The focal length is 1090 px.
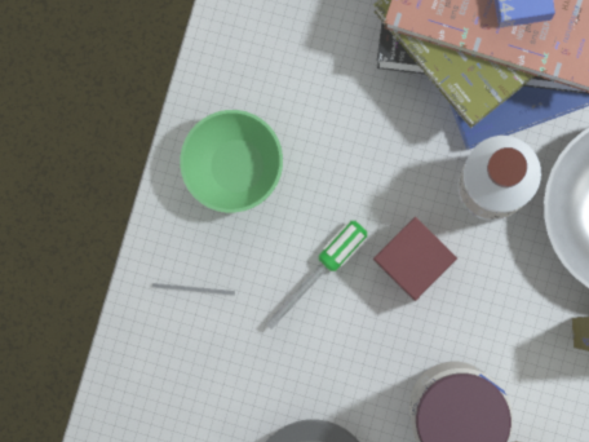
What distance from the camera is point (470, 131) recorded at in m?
0.950

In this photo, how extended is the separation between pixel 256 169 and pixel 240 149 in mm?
24

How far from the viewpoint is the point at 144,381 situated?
0.984 metres

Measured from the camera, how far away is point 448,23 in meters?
0.884

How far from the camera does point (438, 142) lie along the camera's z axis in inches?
38.43

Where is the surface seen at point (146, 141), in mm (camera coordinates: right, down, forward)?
(-253, -136, 1878)

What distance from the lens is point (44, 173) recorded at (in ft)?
6.202

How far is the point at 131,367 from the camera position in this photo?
986 millimetres

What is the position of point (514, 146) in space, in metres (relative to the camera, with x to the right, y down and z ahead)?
(0.175, -0.059, 0.859)

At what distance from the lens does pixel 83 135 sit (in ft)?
6.199

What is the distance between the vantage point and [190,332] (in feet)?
3.227

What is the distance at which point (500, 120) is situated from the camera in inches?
37.33

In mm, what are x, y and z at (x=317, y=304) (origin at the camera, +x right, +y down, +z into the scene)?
(20, 75, 975)
